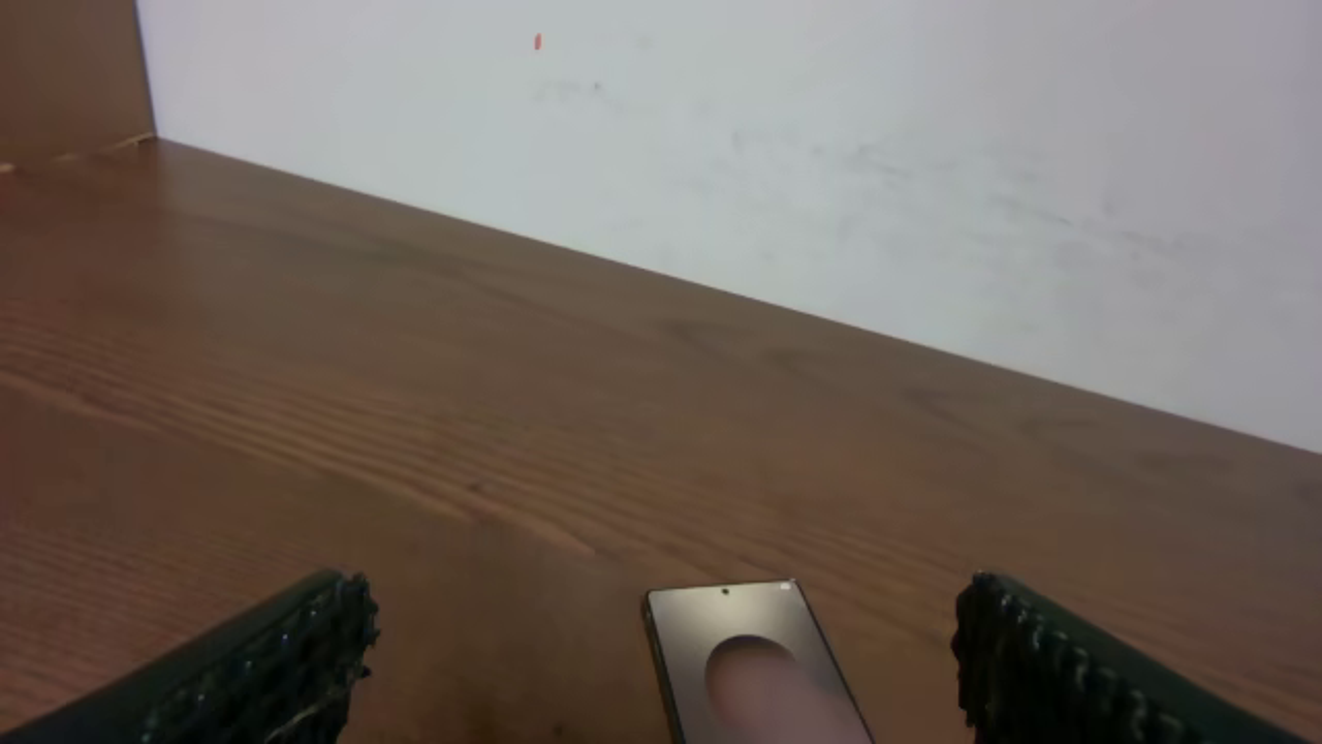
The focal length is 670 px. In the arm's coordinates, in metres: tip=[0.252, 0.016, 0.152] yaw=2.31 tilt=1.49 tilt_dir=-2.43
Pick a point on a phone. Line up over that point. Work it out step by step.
Phone: at (754, 672)
Going straight down, the gripper lands: below the image
Error right in the image ≈ 0.076 m
Error up in the image ≈ 0.107 m
Image right, in the arm's axes = (cos(yaw), sin(yaw)) = (cos(2.31), sin(2.31)) = (-0.674, 0.739)
Image up, in the arm's axes = (-sin(yaw), cos(yaw)) = (-0.739, -0.674)
Move = error right * image right + error up * image up = 0.076 * (-0.674, 0.739) + 0.107 * (-0.739, -0.674) = (-0.130, -0.016) m
Target = tip + move = (0.252, 0.016) + (-0.130, -0.016) = (0.122, 0.000) m
Distance to move = sqrt((-0.130)^2 + (-0.016)^2) = 0.131 m
Lined up already (within 0.02 m)? 0.131 >= 0.02, so no
